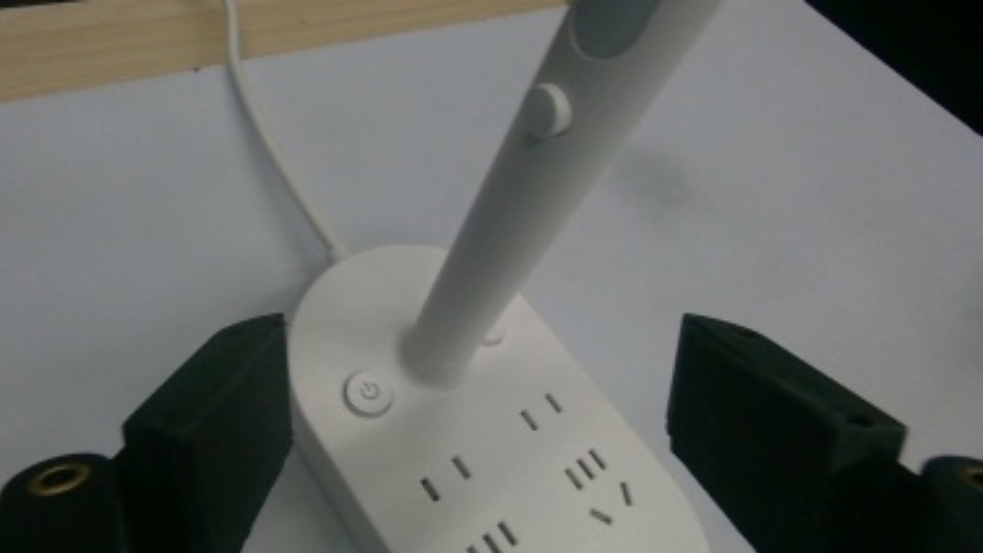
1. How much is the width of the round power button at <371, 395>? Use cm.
About 1.5 centimeters
